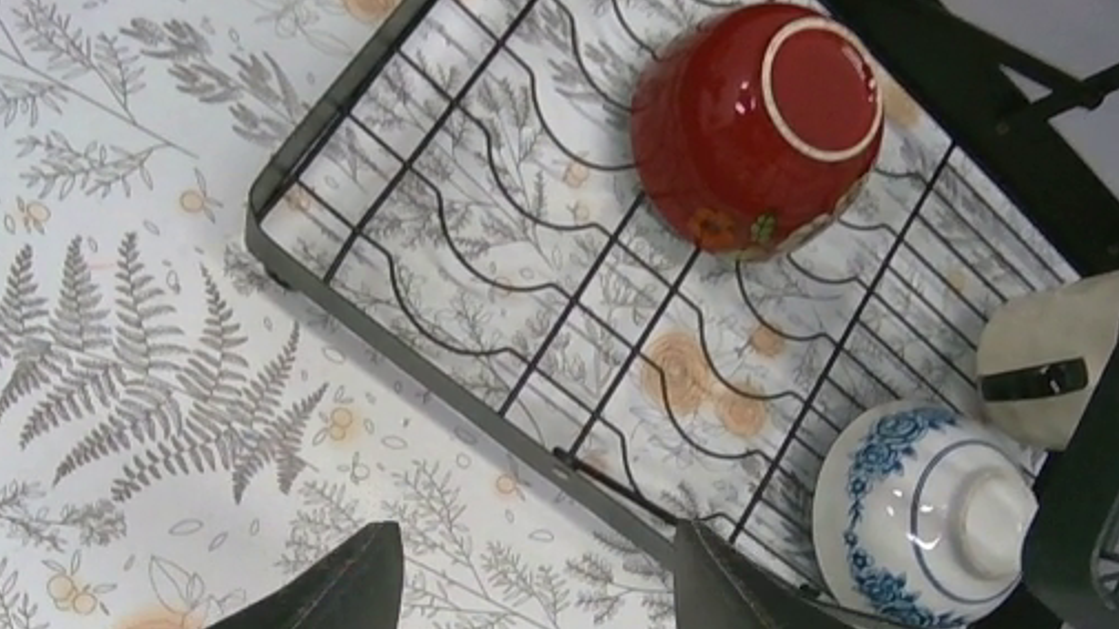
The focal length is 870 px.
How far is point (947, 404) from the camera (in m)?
0.458
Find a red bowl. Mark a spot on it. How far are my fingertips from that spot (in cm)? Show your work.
Where the fingertips would meet: pixel (535, 542), depth ~ 14.9 cm
Red bowl: pixel (756, 116), depth ~ 35.0 cm
Ahead = object depth - fingertip depth = 35.0 - 14.9 = 20.1 cm
Right of the fingertips ~ 8.7 cm
Down from the fingertips ~ -14.6 cm
Total distance = sqrt(ahead**2 + right**2 + down**2) = sqrt(20.1**2 + 8.7**2 + (-14.6)**2) = 26.3 cm
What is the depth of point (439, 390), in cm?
34.6
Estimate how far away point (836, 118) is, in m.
0.356
